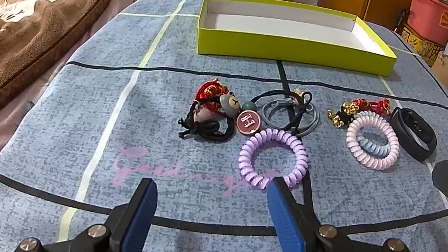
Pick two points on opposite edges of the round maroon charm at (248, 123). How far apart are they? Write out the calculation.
True size ≈ 2.0 cm
Edges: (235, 123), (261, 123)
Apparent size = 261 - 235 = 26 px
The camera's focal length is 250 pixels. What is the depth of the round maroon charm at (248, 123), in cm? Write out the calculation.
Distance = focal length * true size / apparent size = 250 * 2.0 / 26 = 19.2 cm
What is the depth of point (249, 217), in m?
0.142
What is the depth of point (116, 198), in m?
0.148
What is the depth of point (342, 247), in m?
0.065
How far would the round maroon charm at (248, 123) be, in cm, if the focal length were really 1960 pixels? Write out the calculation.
Distance = focal length * true size / apparent size = 1960 * 2.0 / 26 = 150.8 cm
